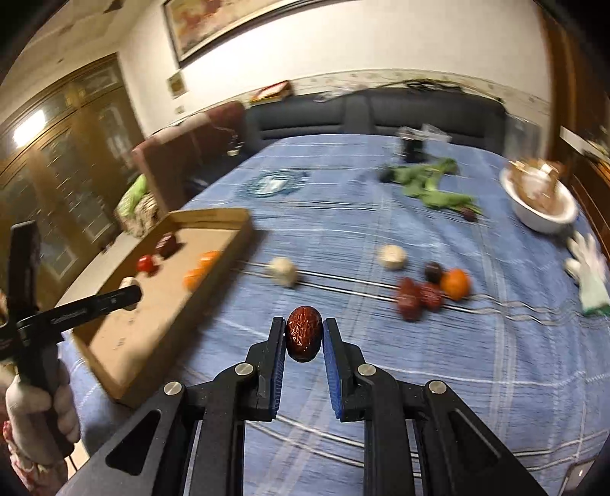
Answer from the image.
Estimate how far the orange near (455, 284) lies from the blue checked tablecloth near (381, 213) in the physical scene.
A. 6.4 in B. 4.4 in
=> A
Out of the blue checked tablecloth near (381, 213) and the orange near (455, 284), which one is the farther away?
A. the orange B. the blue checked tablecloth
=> B
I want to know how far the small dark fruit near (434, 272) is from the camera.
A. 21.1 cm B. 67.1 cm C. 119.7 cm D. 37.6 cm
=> A
